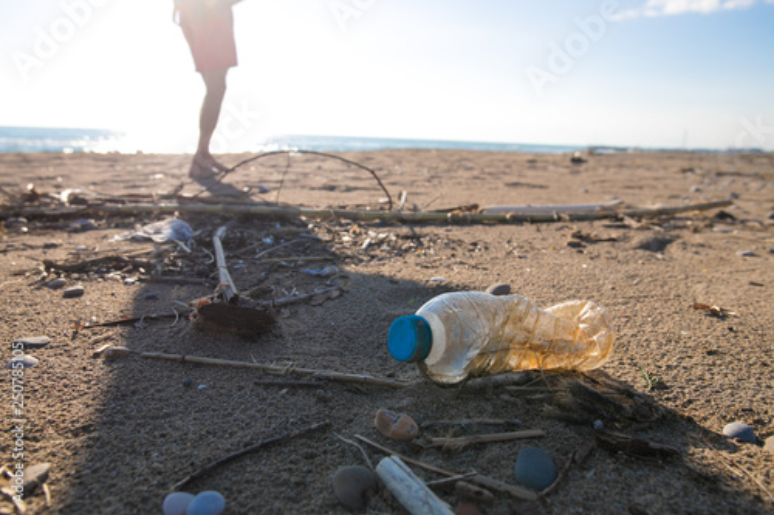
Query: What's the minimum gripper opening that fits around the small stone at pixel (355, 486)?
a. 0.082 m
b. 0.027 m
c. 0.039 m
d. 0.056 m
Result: b. 0.027 m
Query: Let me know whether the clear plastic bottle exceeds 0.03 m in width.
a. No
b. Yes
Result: b. Yes
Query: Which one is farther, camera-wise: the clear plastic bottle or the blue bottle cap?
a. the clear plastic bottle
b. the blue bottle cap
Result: a. the clear plastic bottle
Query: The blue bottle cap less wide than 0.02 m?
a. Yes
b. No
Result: b. No
